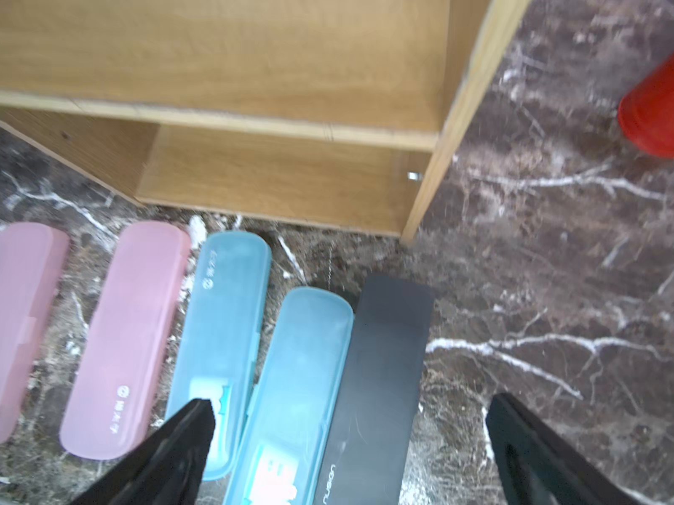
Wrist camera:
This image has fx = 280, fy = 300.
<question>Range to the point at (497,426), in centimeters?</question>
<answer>8.6 cm.</answer>
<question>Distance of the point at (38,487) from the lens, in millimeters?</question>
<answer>282 mm.</answer>
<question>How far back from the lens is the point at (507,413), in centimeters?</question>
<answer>8.0 cm.</answer>
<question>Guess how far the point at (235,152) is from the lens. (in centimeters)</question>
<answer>33.1 cm.</answer>
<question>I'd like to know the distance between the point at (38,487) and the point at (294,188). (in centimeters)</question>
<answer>37.0 cm.</answer>
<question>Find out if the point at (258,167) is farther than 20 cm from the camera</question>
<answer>Yes.</answer>
